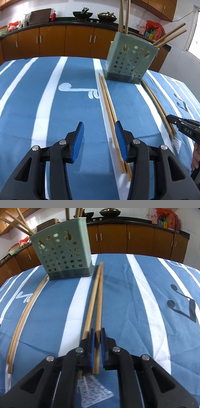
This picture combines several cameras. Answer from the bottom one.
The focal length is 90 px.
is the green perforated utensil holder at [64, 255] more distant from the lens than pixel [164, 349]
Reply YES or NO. YES
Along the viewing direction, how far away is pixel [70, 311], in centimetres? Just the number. 15.9
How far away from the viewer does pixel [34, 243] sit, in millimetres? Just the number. 139
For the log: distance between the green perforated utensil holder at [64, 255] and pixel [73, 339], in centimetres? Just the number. 17.5
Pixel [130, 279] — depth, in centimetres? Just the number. 20.1
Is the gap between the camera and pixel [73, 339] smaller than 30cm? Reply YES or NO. YES
